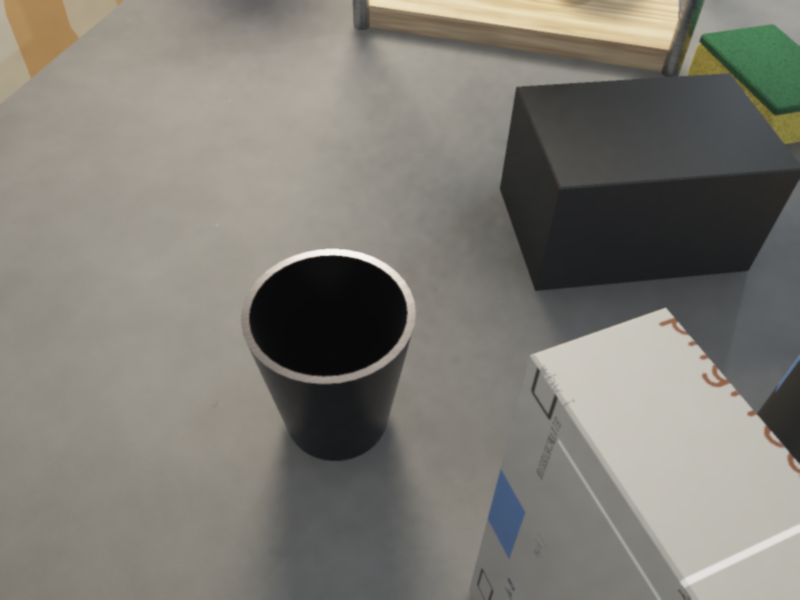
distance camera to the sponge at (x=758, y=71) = 0.479 m
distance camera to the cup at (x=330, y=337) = 0.335 m
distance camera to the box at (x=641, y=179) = 0.343 m
